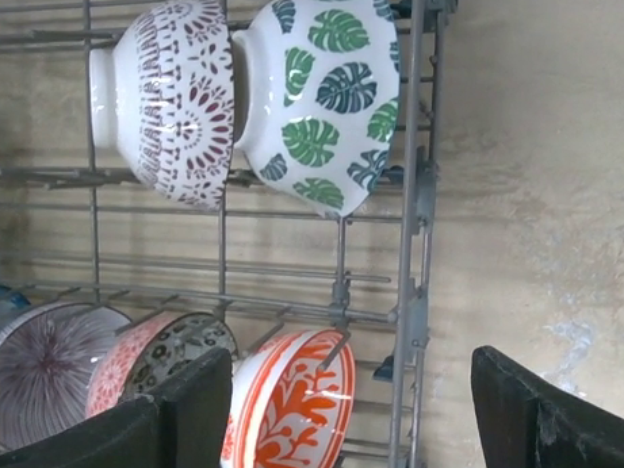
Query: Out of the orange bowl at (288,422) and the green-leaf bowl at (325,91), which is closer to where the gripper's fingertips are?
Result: the green-leaf bowl
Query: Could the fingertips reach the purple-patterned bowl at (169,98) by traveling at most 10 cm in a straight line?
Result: no
